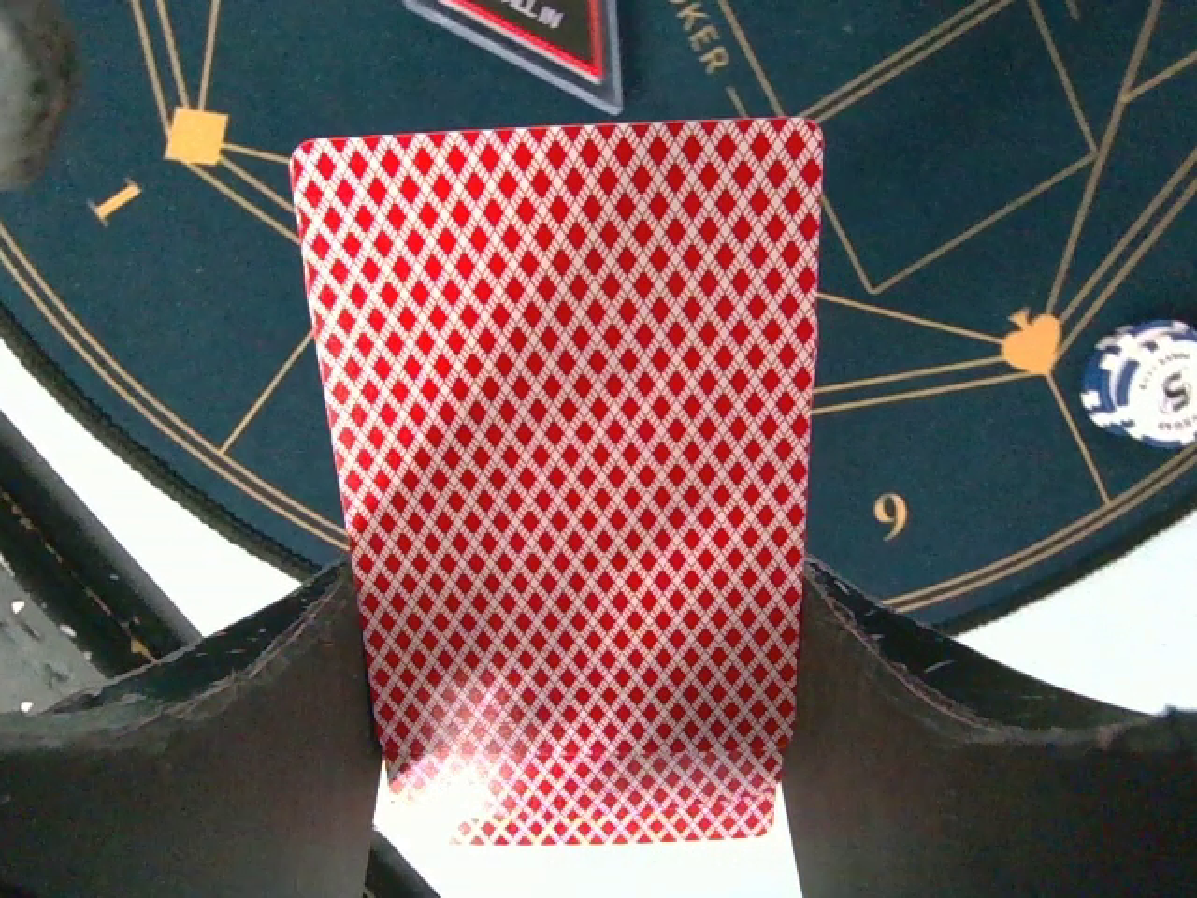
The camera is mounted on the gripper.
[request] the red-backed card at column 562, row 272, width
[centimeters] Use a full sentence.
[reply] The span of the red-backed card at column 562, row 272 from edge to edge is 6.1 cm.
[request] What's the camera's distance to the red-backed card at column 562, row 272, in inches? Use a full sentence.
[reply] From the viewpoint of this photo, the red-backed card at column 562, row 272 is 3.8 in away.
